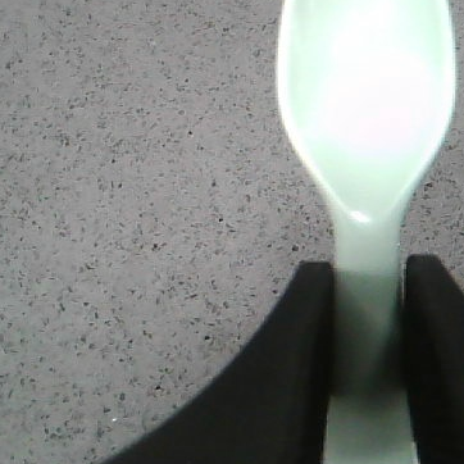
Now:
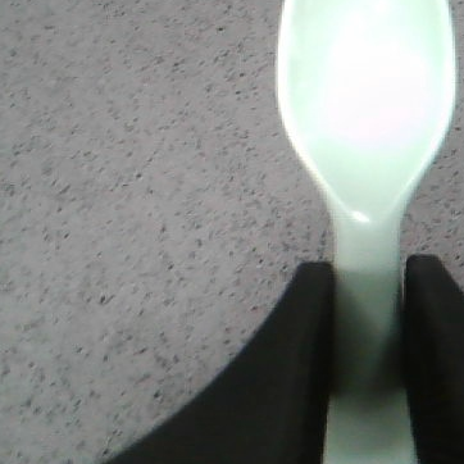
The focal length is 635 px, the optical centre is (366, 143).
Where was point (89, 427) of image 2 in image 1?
[134, 374]
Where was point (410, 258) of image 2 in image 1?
on the gripper
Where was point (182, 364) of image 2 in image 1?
[227, 317]
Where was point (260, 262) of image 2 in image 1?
[305, 222]
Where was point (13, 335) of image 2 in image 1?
[61, 283]
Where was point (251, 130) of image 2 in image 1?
hidden
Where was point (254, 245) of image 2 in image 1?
[299, 206]
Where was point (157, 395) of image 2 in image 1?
[201, 346]
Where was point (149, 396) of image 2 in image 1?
[194, 347]
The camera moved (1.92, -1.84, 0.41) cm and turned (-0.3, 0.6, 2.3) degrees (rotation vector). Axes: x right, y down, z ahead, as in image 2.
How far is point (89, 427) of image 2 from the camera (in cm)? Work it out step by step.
Match in image 1: (134, 374)
Lens distortion: small
Without the rotation = (134, 374) rotated by (0.3, -0.6, -2.3) degrees = (136, 380)
Shift in x = 136 - 89 = 47 px
Pixels from centre = 136 - 366 = -230 px
Depth = (focal length * move right - pixels from centre * move ahead) / shift = (635 * 1.92 - (-230) * 0.41) / 47 = (1219.2 - (-94.3)) / 47 = 1313.5 / 47 = 27.9 cm
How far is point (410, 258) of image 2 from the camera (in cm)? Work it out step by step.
Match in image 1: it moves with the camera, so can't triangulate
Estimated depth ~ 12.0 cm
